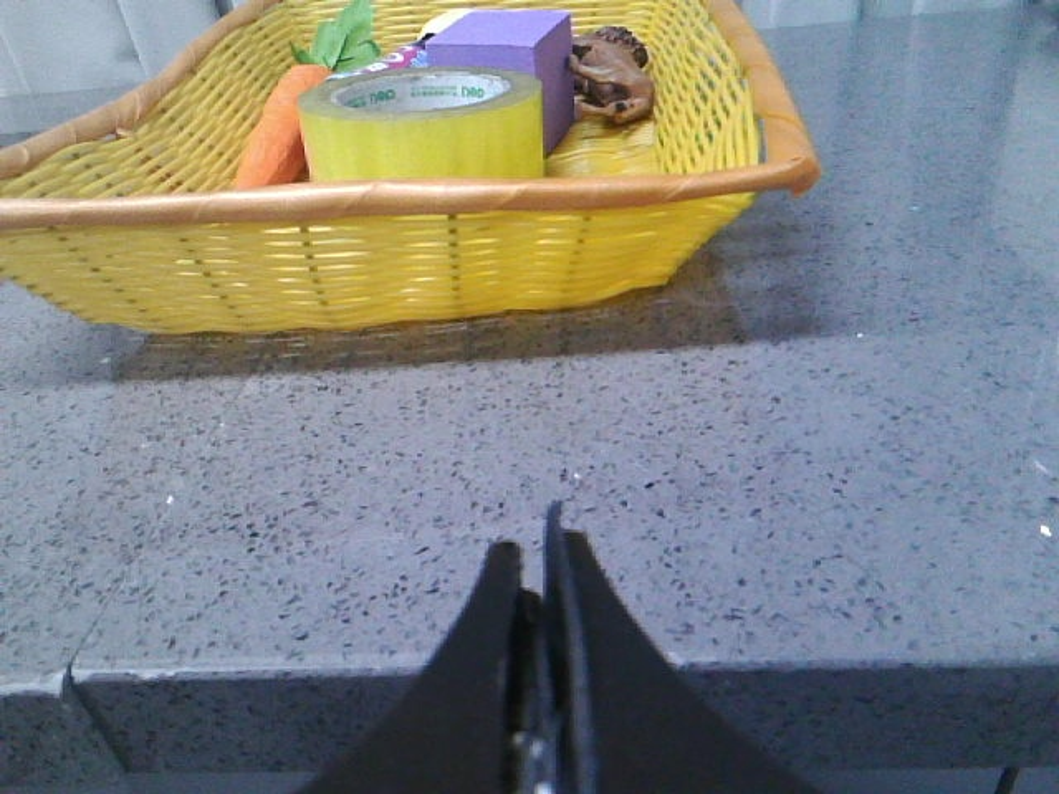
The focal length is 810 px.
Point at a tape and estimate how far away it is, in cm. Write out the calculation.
Location: (417, 123)
Edge pixels: (302, 126), (542, 122)
Apparent size = sqrt((542 - 302)**2 + (126 - 122)**2) = 240 px
True size ~ 10.4 cm
Distance from the camera = focal length * true size / apparent size = 810 * 10.4 / 240 = 35.1 cm
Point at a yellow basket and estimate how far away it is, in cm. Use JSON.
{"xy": [126, 227], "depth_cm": 26.2}
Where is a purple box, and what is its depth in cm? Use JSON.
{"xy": [523, 40], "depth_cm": 40.9}
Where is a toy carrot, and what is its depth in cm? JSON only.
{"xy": [273, 156], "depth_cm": 41.6}
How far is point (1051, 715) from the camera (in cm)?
17.5
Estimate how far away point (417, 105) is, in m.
0.396
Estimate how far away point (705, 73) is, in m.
0.375
